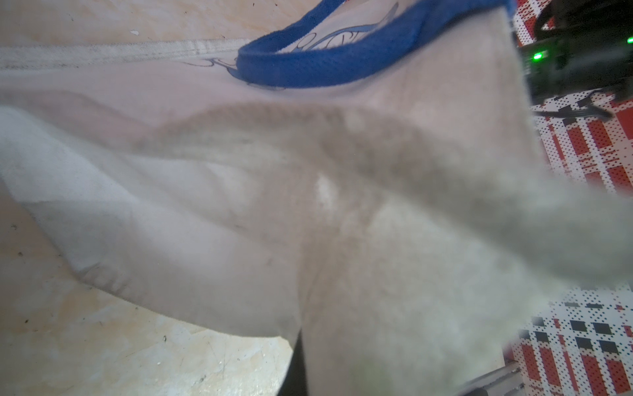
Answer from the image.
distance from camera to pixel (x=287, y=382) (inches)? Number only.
2.5
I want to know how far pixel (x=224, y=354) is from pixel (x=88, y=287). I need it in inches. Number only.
5.0
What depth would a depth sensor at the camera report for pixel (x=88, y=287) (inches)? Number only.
7.0
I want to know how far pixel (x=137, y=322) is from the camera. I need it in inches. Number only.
7.4
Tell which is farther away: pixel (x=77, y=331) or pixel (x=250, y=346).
pixel (x=250, y=346)
